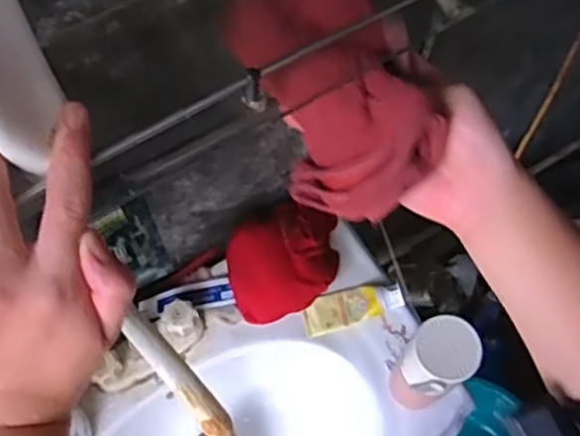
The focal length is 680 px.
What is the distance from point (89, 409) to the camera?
790 mm

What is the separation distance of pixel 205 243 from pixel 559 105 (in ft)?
2.793

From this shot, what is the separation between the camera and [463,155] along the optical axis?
444 mm

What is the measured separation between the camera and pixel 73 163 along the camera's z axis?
34.9 cm

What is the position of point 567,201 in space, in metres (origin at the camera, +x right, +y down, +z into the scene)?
(0.658, -0.039, 1.588)

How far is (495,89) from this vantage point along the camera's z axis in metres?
1.042

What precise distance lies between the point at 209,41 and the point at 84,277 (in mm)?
241

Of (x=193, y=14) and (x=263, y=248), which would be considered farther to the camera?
(x=263, y=248)

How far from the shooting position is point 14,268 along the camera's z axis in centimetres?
34.2

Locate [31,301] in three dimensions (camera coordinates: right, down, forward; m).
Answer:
(-0.129, 0.042, 0.342)

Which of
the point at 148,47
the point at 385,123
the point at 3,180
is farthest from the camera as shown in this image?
the point at 148,47

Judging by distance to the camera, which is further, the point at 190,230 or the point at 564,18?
the point at 564,18

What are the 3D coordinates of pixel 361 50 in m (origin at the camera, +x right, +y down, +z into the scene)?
(0.046, -0.107, 0.437)

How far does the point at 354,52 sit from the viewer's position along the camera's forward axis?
0.435 meters

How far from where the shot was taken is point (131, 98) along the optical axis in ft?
1.712

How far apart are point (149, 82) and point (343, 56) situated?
164 millimetres

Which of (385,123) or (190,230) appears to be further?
(190,230)

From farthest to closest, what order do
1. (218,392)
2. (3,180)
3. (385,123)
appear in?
(218,392), (385,123), (3,180)

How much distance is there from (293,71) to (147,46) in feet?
0.424

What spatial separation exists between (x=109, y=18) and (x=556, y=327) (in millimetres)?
359

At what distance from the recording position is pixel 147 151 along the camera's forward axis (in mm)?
578

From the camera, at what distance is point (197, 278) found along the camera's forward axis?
0.831m

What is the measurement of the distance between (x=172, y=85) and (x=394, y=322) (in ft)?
1.430
